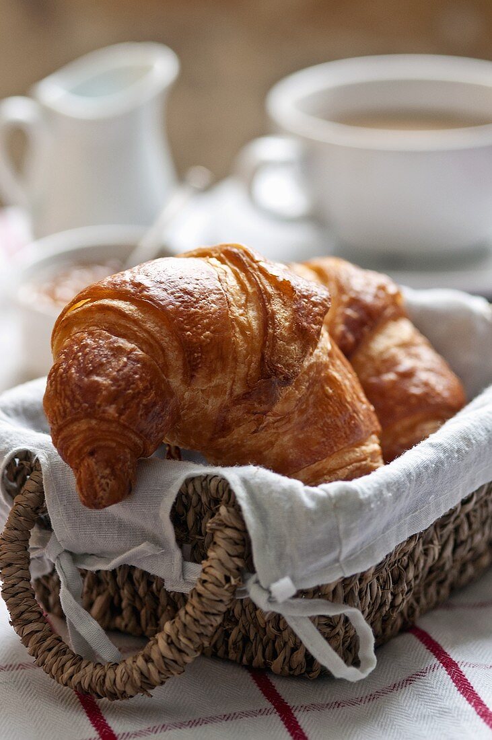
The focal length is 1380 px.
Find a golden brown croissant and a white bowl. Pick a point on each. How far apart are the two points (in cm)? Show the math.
Golden brown croissant: at (204, 375), depth ~ 45.4 cm
White bowl: at (54, 260), depth ~ 68.5 cm
Difference in the image plane ~ 9.9 cm
Depth difference = 68.5 - 45.4 = 23.1 cm
Total distance = sqrt(difference in the image plane**2 + depth difference**2) = sqrt(9.9**2 + 23.1**2) = 25.1 cm
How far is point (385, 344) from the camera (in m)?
0.54
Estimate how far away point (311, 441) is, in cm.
47.6
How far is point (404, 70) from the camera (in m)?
0.78
